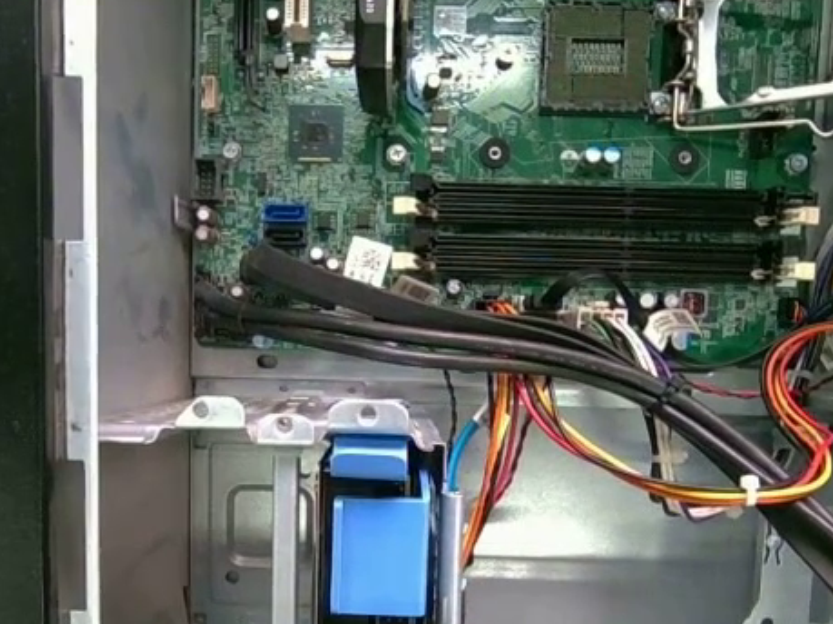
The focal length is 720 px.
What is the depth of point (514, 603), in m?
0.32
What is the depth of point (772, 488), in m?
0.21
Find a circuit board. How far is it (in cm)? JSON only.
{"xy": [478, 26], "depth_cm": 28.1}
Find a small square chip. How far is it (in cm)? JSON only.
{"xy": [594, 71], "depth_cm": 27.9}
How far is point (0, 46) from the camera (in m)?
0.14
